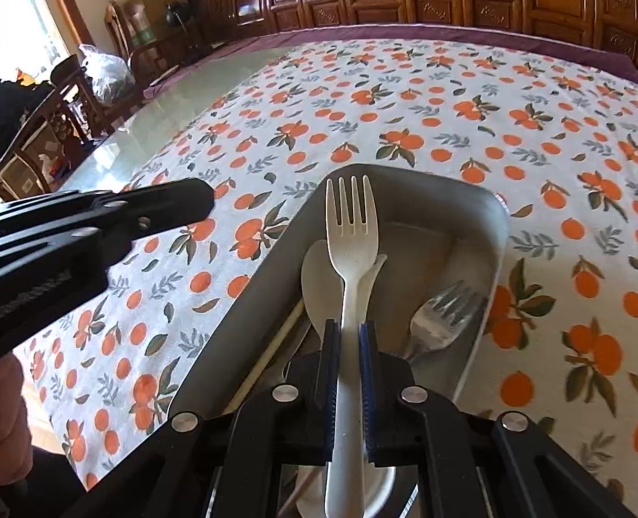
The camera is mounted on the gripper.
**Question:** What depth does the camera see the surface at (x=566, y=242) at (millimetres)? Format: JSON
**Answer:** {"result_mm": 188}

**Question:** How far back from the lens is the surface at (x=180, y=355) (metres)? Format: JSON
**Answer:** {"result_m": 0.22}

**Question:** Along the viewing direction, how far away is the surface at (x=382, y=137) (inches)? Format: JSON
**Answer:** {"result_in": 12}

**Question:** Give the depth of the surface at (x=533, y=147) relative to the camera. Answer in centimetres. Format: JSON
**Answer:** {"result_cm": 25}

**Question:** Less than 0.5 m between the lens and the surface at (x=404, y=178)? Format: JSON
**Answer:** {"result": true}

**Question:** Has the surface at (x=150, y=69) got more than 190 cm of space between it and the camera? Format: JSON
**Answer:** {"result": false}

